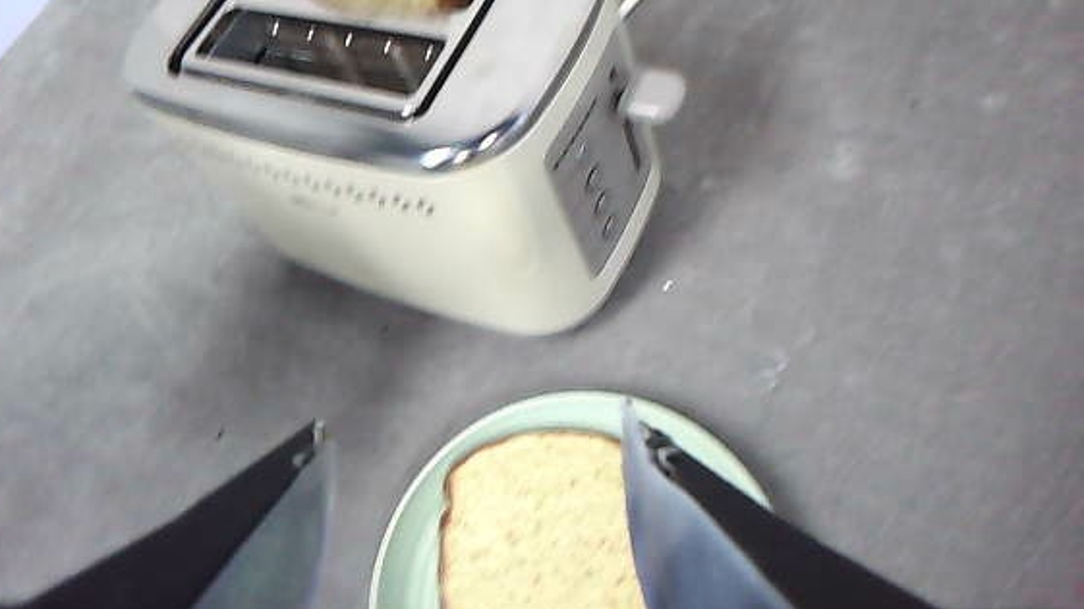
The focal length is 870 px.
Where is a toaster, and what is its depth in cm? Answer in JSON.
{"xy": [455, 163], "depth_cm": 36.2}
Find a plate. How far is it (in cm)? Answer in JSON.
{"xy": [402, 606], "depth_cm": 8.0}
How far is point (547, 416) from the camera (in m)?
0.46
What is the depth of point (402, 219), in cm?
41.1
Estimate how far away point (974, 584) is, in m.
0.38
